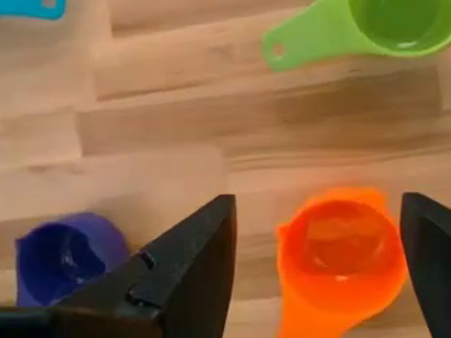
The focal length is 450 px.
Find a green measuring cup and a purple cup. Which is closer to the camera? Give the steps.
Green measuring cup: pixel (391, 13), depth ≈ 33.0 cm
Purple cup: pixel (73, 249), depth ≈ 37.6 cm
Depths: 33.0 < 37.6
Closer: green measuring cup
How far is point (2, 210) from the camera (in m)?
0.388
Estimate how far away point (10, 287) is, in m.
0.394
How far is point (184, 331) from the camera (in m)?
0.066
